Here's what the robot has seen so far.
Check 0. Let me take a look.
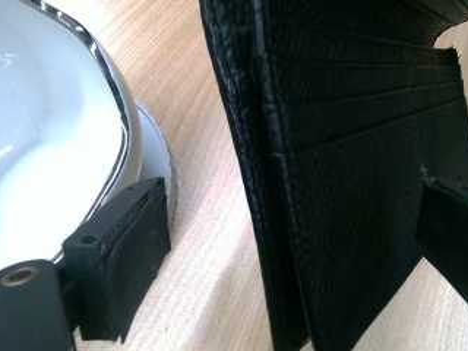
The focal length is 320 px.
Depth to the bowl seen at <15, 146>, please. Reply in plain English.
Roughly 19.3 centimetres from the viewpoint.
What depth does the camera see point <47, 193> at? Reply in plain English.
Approximately 18.8 centimetres.
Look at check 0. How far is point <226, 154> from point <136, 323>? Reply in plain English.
Around 11.1 centimetres.
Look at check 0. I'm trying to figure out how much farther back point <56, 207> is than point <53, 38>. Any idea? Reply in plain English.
Close to 3.4 centimetres.
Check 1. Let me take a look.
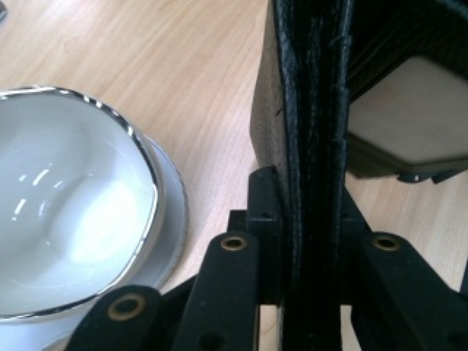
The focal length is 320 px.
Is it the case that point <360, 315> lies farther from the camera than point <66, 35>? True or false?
false
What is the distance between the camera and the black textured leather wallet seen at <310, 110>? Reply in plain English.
The depth is 7.4 centimetres.
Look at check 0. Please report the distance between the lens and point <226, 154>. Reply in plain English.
It's 21.2 centimetres away.
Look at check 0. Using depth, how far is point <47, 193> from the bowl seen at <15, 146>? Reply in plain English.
My estimate is 3.4 centimetres.
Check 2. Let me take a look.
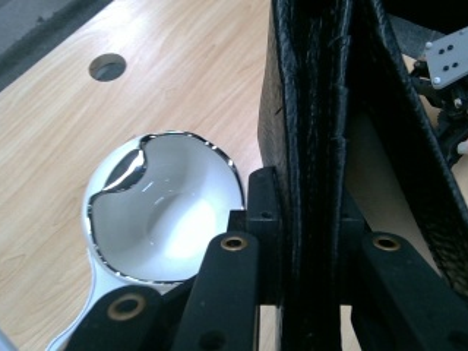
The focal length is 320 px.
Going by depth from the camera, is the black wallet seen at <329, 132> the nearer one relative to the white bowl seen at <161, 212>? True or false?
true
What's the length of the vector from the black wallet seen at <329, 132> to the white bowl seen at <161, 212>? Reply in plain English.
That's roughly 28.3 centimetres.
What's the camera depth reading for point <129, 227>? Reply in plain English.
Close to 30.4 centimetres.
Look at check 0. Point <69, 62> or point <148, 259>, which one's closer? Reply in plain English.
Closer: point <148, 259>
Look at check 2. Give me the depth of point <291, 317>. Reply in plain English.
Maybe 7.8 centimetres.
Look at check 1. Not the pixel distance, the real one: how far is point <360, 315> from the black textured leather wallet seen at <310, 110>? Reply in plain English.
~4.9 centimetres
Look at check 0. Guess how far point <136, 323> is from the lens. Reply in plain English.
Estimated at 17.3 centimetres.
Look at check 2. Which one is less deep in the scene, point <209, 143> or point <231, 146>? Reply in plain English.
Point <209, 143>.
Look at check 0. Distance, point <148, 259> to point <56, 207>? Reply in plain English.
12.7 centimetres or so.
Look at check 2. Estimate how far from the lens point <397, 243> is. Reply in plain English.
The depth is 7.0 centimetres.
